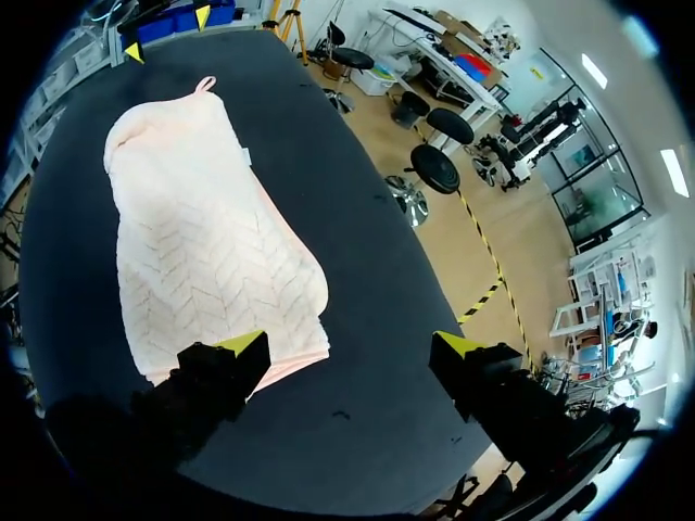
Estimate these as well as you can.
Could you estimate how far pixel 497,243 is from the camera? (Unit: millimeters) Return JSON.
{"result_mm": 1658}
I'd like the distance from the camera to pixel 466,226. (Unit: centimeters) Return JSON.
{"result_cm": 155.1}
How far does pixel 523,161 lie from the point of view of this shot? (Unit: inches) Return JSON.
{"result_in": 73.8}
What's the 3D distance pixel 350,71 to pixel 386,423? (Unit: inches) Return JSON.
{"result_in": 88.0}
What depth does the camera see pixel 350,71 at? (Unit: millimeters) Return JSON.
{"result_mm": 1509}
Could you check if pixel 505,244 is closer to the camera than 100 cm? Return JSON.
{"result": false}
